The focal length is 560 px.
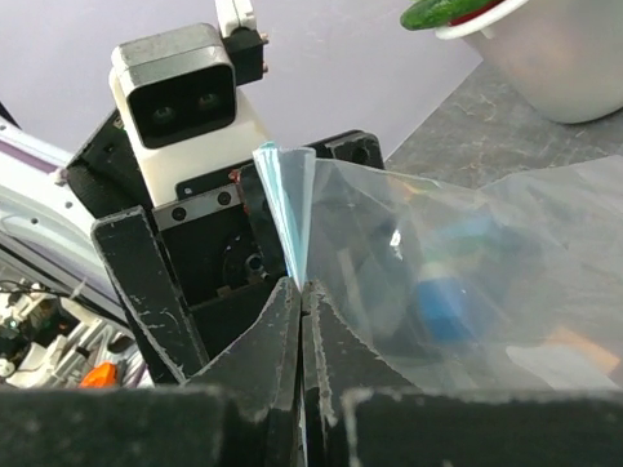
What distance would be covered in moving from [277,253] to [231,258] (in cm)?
2.2

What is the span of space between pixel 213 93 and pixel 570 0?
0.30 m

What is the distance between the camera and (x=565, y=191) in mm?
428

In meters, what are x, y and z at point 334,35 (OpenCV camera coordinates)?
(0.030, -0.261, 0.732)

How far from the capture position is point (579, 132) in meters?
0.48

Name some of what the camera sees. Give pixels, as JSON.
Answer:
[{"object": "blue strip", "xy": [281, 201]}]

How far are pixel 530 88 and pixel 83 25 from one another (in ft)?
1.76

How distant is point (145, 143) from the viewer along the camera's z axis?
22.7 centimetres

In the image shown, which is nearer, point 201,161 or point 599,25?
point 201,161

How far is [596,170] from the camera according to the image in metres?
0.43

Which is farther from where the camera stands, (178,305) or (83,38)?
(83,38)

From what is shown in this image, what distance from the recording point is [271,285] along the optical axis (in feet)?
0.81

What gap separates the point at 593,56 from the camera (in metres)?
0.42

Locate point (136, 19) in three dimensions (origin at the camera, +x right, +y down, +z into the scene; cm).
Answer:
(-22.0, -26.7, 69.0)

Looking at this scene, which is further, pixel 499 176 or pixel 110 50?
pixel 110 50

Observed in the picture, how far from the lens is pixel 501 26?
1.323ft

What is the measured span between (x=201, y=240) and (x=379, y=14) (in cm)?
58.2

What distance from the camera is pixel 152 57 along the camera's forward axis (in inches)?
7.96
